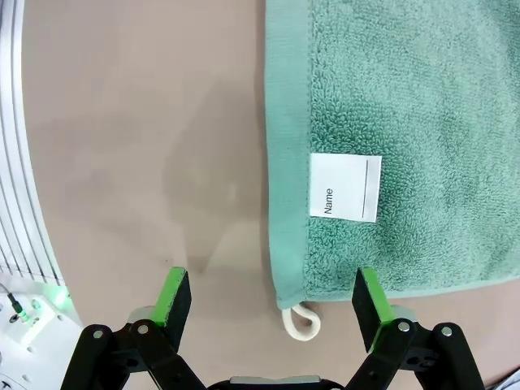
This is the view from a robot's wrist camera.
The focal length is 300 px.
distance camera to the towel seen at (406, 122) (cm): 12
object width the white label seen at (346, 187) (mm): 32
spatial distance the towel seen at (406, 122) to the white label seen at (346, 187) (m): 0.04
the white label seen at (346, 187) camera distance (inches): 5
